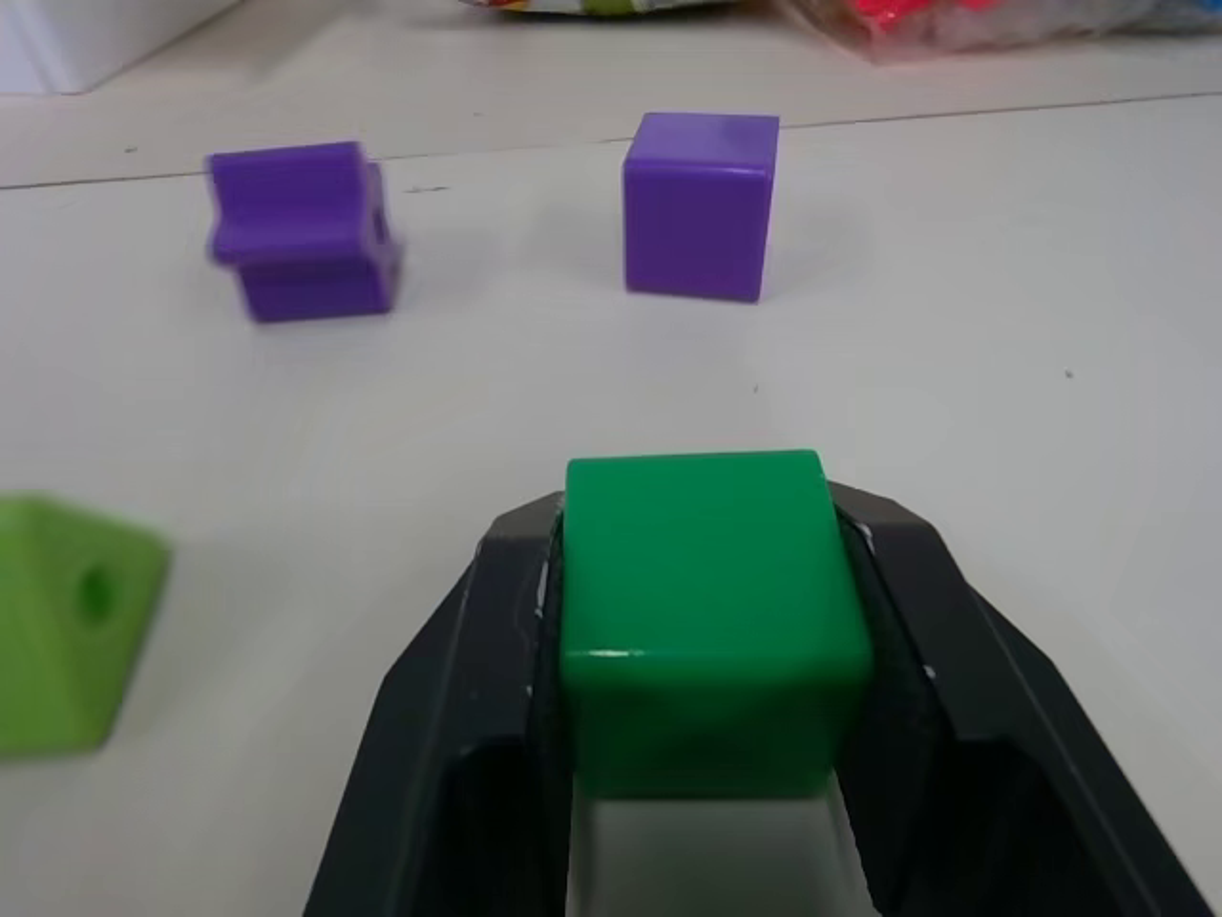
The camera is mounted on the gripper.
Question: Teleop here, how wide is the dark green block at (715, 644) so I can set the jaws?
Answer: 2.8 cm

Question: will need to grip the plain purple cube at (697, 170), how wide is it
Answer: 2.9 cm

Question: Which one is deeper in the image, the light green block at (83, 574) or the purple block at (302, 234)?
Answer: The purple block

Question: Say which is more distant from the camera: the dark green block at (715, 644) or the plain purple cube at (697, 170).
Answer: The plain purple cube

